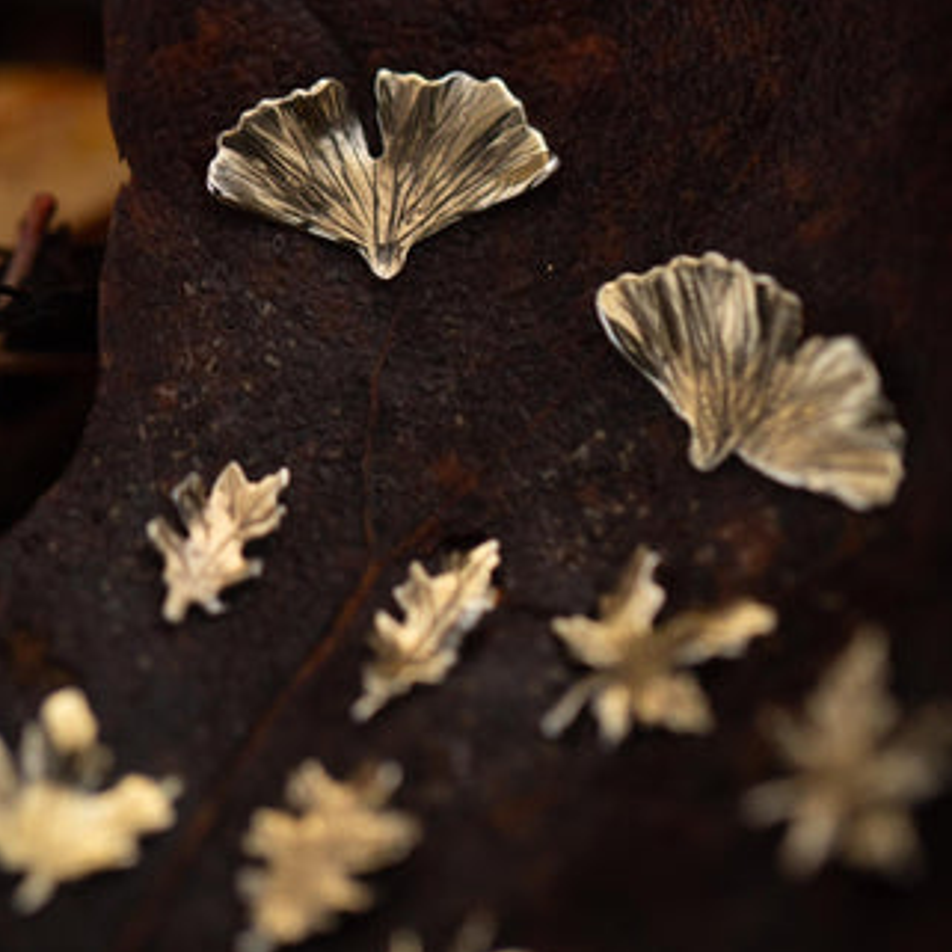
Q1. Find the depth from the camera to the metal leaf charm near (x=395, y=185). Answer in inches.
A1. 3.7 inches

